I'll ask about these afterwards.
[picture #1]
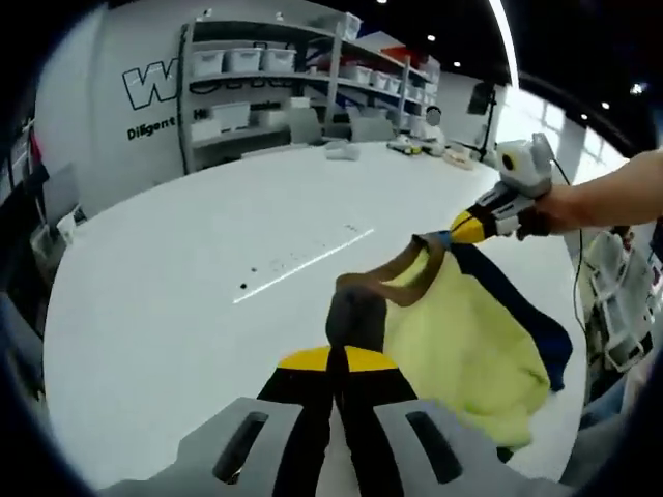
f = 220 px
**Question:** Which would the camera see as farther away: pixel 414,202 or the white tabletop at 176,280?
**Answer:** Pixel 414,202

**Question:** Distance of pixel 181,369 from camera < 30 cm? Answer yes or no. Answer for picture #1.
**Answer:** Yes

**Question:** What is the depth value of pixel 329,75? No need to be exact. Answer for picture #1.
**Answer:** 180 cm

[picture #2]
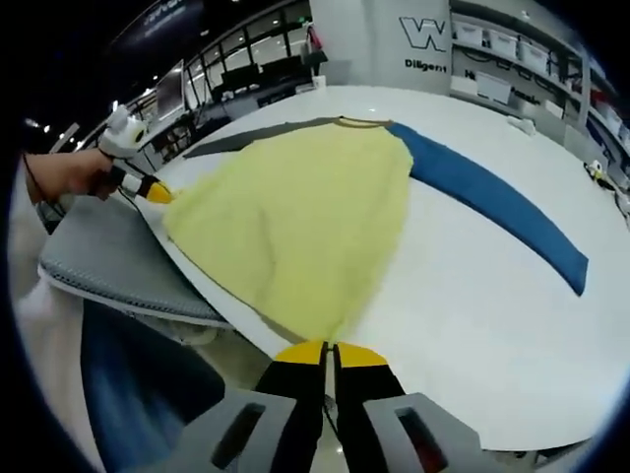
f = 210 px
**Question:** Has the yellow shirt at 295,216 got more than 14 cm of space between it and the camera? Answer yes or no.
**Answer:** Yes

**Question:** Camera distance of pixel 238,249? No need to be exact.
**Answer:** 20 cm

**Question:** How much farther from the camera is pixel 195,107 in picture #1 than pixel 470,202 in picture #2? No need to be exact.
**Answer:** 134 cm

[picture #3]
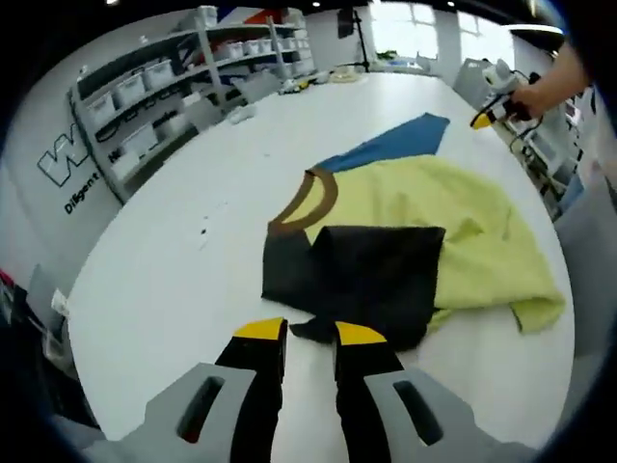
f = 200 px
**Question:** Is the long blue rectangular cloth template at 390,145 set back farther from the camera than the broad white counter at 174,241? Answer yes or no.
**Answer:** Yes

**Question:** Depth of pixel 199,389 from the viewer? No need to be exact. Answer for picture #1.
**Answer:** 16 cm

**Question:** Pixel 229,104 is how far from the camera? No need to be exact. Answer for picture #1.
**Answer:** 151 cm

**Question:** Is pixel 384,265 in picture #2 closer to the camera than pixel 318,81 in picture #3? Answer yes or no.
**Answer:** Yes

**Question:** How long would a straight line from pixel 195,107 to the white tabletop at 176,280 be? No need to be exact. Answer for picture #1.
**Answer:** 227 cm

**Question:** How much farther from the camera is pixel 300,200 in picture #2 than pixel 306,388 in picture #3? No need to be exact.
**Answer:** 9 cm

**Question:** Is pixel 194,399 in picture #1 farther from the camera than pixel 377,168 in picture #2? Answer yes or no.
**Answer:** No

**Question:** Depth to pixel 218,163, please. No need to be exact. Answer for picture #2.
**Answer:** 38 cm

